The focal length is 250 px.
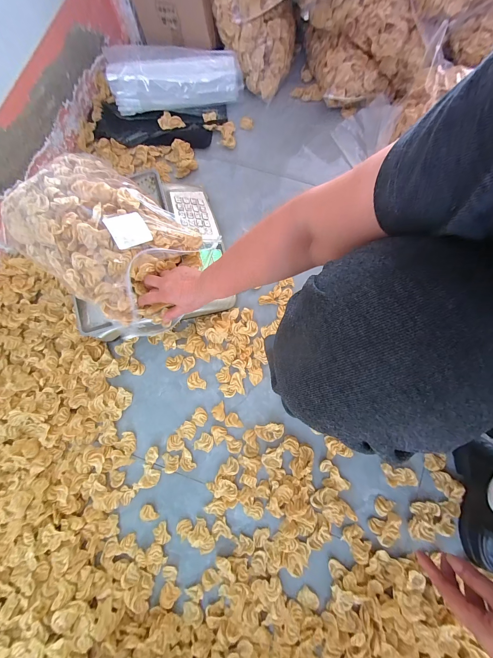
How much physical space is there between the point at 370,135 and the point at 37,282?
982 mm

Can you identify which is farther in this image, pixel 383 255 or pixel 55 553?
pixel 55 553

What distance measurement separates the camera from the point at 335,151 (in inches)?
27.82

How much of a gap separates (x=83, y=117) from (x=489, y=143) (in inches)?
39.48

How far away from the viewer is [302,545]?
0.523m

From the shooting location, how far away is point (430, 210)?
16.9cm

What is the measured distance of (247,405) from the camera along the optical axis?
0.593 meters

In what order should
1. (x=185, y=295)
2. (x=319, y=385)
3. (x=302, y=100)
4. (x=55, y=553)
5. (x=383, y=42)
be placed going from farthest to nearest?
(x=302, y=100)
(x=383, y=42)
(x=55, y=553)
(x=185, y=295)
(x=319, y=385)

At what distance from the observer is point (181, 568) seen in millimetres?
535

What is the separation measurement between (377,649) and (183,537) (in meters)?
0.429

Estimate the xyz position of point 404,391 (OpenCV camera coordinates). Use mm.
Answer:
(87, 34, 136)

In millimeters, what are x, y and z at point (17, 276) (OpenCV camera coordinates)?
(-589, -133, 646)

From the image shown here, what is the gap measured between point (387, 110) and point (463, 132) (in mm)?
711

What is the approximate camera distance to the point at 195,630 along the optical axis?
50.5 cm

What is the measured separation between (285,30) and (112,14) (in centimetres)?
48.8

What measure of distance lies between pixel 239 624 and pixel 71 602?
0.335 meters

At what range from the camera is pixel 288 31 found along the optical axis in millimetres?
657

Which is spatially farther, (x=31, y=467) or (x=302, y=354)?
(x=31, y=467)

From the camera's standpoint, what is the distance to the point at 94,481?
56.0cm

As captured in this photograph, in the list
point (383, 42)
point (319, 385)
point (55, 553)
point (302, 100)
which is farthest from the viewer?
point (302, 100)

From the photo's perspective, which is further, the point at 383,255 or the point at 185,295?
the point at 185,295

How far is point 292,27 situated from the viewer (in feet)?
2.166

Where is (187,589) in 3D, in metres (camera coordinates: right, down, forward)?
(-0.125, 0.555, 0.525)
